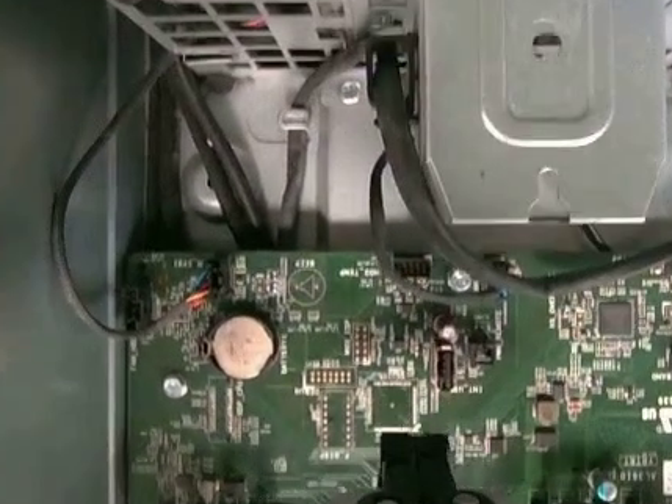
[request] How far does the camera sit from the spot at pixel (46, 417)? I need it in inches.
[reply] 6.8 inches or so.
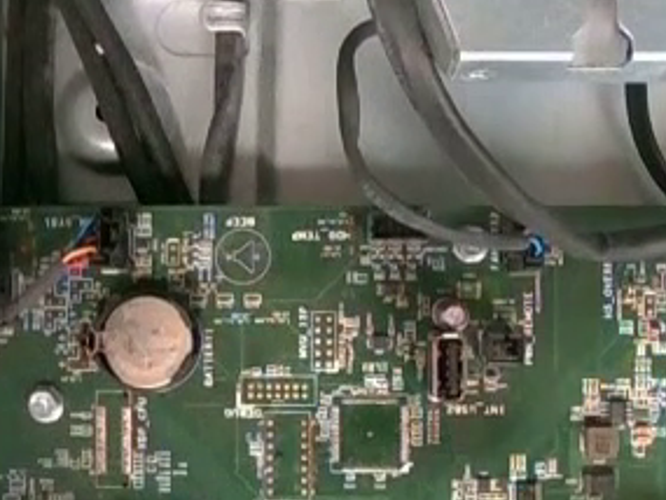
[request] How far does the camera sit from the spot at pixel (103, 181)? I need it in inches.
[reply] 8.9 inches or so.
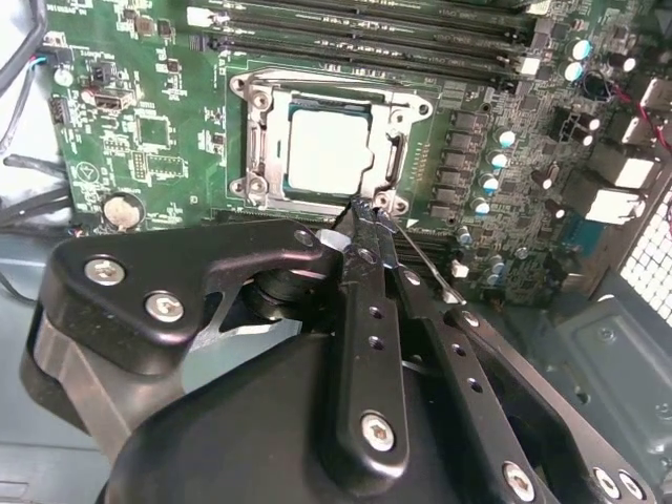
[request] How far does the camera sit from the spot at pixel (428, 294)? I need it in inches.
[reply] 4.7 inches or so.
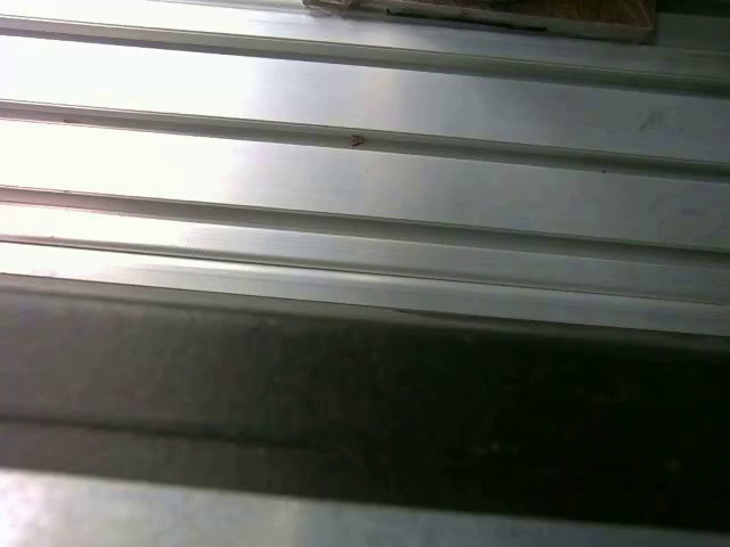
[request] How far does the camera sit from the spot at pixel (365, 68)? I need it in inches.
[reply] 8.2 inches or so.
